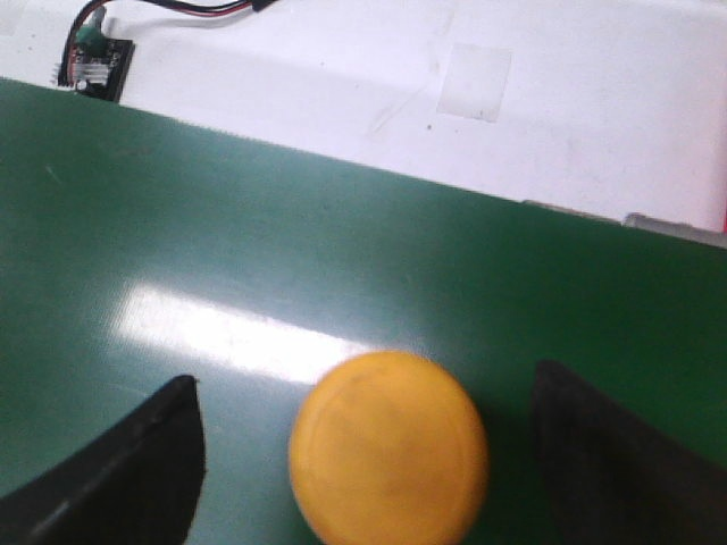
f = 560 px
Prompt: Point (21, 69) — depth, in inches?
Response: 12.4 in from the camera.

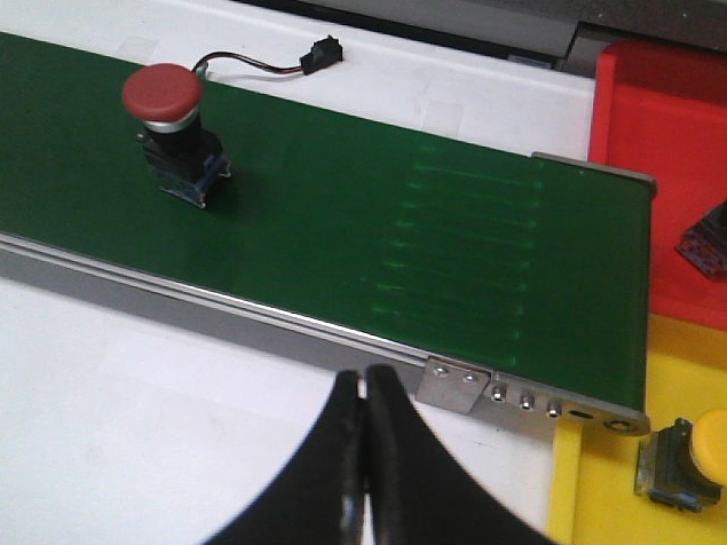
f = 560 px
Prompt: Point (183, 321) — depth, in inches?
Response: 14.7 in from the camera.

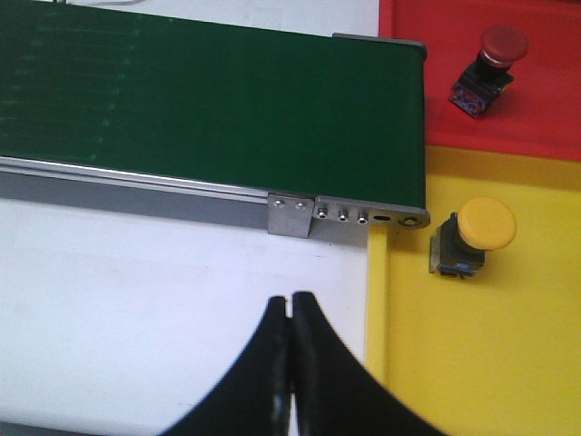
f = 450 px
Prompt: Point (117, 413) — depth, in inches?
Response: 12.1 in from the camera.

